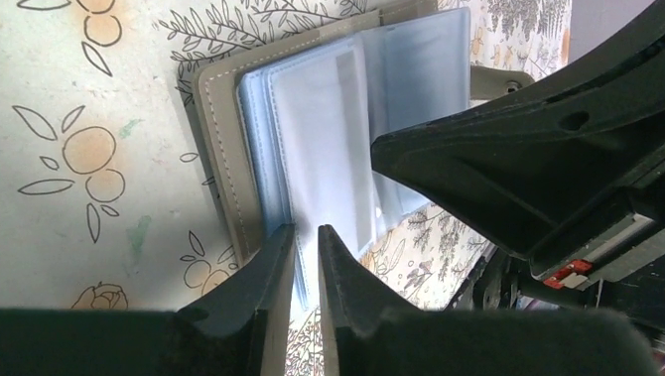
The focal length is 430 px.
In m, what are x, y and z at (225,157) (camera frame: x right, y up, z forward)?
(-0.033, 0.009, 0.129)

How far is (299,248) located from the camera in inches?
6.13

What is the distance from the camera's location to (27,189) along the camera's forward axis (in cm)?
9.1

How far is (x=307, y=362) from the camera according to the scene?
187mm

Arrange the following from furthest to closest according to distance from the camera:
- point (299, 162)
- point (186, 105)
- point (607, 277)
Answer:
point (607, 277)
point (299, 162)
point (186, 105)

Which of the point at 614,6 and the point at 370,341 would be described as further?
the point at 614,6

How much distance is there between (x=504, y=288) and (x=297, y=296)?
0.290 m

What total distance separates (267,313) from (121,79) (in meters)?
0.071

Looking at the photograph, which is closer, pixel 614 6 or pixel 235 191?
pixel 235 191

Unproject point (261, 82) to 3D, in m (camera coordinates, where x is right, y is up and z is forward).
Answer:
(-0.022, 0.032, 0.129)

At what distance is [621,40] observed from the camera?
0.511 feet

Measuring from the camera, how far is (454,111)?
223mm

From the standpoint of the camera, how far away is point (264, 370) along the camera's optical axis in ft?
0.219

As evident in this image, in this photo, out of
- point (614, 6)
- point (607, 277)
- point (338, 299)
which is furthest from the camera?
point (614, 6)

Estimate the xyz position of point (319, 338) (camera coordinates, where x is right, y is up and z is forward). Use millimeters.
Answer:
(-6, -67, 192)

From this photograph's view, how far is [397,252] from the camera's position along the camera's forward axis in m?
0.240

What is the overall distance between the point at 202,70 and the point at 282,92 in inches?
1.02

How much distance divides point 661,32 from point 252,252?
0.154m

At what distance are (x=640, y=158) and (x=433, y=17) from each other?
0.332 feet

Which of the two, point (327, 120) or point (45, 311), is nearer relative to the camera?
point (45, 311)

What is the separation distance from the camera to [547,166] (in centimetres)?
16.8

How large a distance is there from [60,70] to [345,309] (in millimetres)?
81

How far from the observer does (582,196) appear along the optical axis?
16.3 cm
